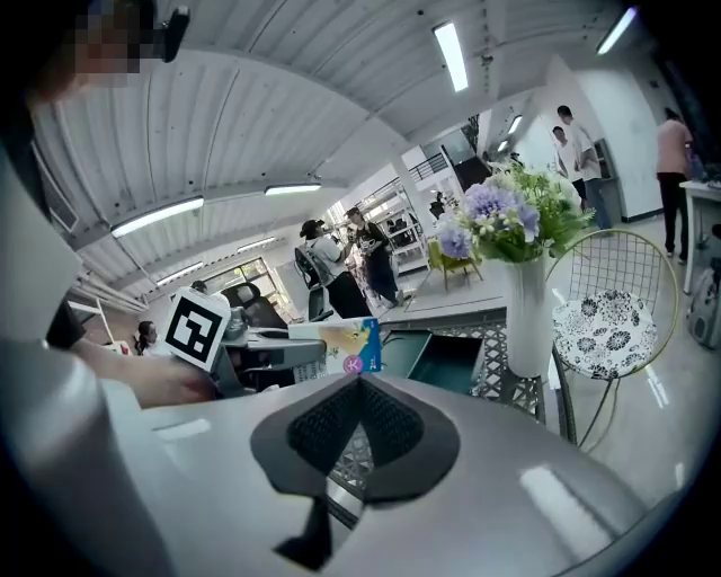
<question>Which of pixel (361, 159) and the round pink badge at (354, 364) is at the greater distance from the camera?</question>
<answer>Pixel (361, 159).</answer>
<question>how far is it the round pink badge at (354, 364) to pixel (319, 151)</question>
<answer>333.3 centimeters.</answer>
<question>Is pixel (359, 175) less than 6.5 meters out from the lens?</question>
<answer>Yes.</answer>
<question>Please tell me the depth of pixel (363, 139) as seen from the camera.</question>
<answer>246.2 centimeters.</answer>
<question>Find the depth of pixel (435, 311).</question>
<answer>185.5 centimeters.</answer>
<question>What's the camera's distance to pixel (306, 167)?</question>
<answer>269.3 centimeters.</answer>
